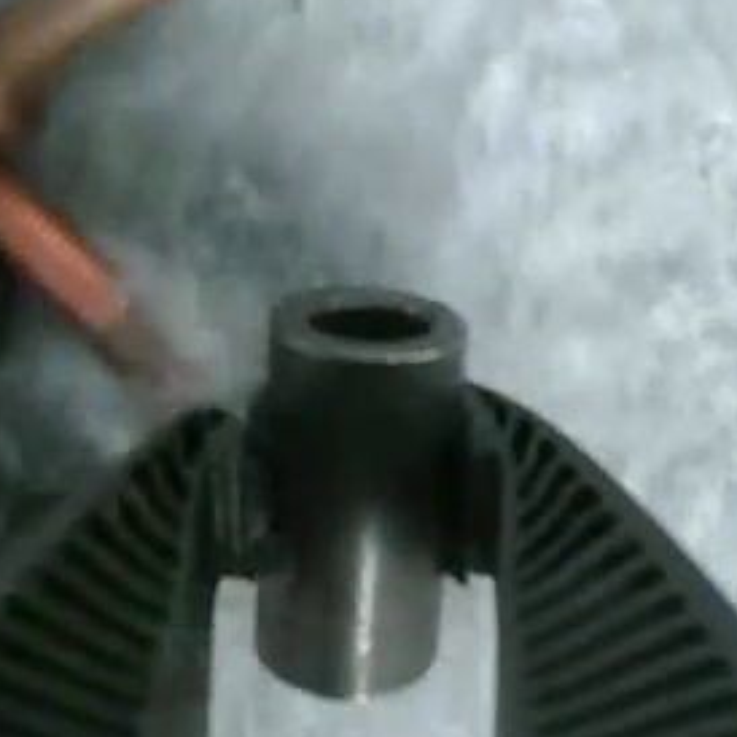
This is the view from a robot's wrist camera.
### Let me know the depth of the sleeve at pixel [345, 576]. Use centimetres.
12 centimetres

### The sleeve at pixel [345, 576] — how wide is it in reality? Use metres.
0.02 metres

